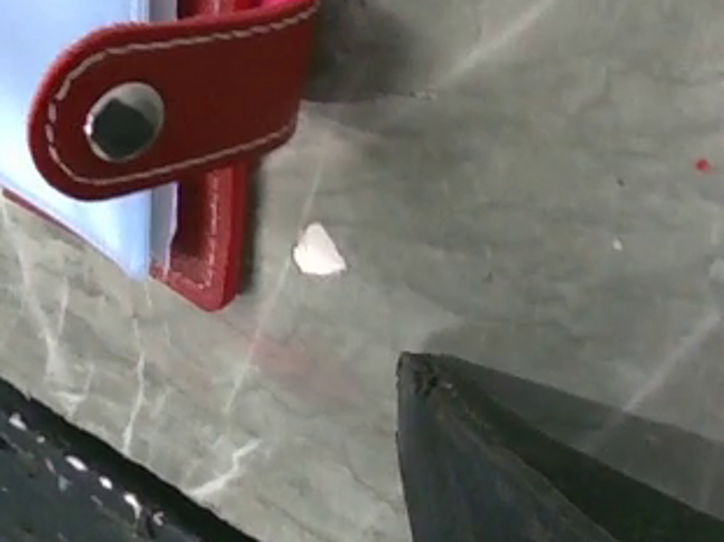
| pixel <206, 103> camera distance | 4.7 inches |
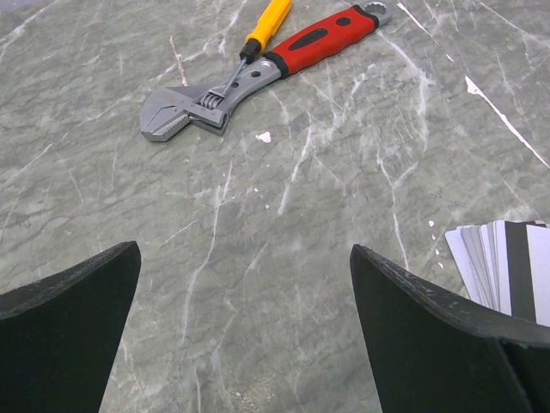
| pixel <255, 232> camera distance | 9.9 inches |
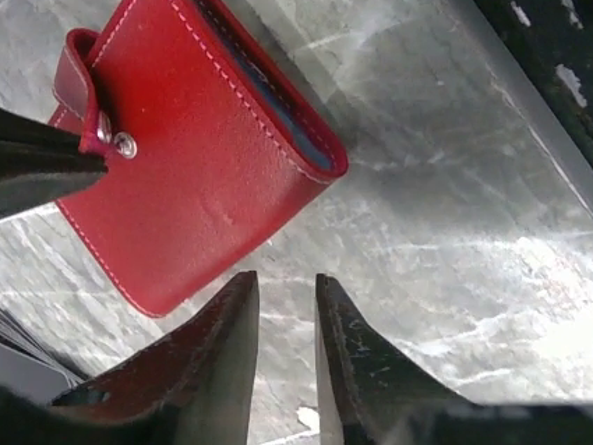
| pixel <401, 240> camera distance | 6.6 inches |
